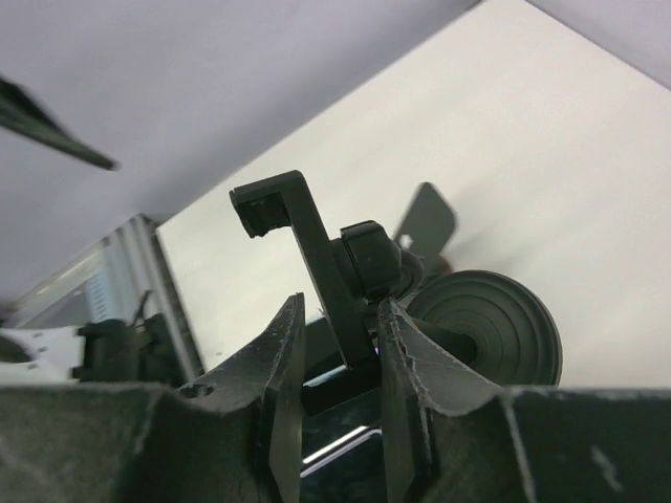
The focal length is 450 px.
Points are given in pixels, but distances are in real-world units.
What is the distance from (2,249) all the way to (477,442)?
885 mm

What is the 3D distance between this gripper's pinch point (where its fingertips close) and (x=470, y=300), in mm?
178

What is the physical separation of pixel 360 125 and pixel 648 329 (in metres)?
0.471

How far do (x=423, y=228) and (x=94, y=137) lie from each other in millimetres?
508

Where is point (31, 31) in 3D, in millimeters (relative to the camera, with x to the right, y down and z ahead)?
(-359, -260, 544)

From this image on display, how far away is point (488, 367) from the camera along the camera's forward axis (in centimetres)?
28.3

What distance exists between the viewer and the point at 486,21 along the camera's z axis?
27.89 inches

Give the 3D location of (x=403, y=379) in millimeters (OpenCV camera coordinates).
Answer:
(12, 23, 81)

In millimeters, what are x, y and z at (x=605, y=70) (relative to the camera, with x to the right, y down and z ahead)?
(364, -243, 595)

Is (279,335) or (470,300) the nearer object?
(279,335)

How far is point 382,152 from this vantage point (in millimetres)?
669

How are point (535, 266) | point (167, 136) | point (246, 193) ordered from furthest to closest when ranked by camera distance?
point (167, 136) > point (535, 266) > point (246, 193)

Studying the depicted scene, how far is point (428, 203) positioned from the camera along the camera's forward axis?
459 mm

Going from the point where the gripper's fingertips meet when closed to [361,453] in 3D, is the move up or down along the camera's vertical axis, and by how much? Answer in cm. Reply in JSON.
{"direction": "down", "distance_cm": 20.2}

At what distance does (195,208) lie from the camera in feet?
2.488

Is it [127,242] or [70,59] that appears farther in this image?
[127,242]

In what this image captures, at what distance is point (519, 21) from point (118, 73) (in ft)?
1.939

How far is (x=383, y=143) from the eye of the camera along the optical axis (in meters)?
0.676

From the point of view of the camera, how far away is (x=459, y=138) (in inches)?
24.85

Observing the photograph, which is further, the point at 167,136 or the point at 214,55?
the point at 167,136

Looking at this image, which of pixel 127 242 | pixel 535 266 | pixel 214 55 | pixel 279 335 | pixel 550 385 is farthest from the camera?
pixel 127 242

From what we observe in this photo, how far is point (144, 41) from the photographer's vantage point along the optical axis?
23.85 inches

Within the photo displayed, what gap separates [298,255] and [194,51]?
0.323m

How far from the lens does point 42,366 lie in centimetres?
47.5

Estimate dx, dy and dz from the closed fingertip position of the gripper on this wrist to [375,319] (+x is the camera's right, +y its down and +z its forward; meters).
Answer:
(0.010, 0.003, -0.011)

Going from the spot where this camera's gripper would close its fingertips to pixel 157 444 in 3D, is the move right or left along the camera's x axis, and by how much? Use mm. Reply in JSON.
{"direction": "left", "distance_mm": 18}

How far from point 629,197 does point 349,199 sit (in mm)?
350
